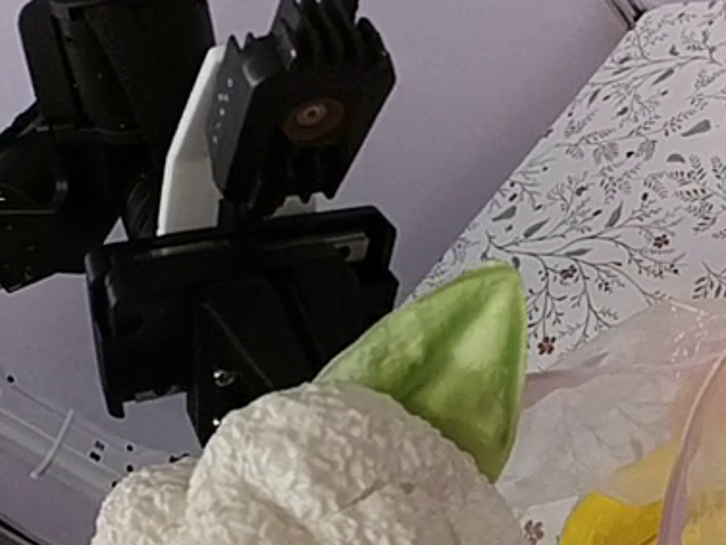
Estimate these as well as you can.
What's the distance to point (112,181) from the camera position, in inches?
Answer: Approximately 10.4 in.
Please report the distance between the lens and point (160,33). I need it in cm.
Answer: Point (160,33) sits about 20.7 cm away.
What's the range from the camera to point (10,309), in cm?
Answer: About 63.1 cm from the camera.
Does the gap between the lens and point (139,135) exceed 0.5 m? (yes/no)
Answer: No.
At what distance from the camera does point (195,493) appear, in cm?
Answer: About 10.1 cm from the camera.
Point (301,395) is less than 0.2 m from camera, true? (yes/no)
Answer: Yes.
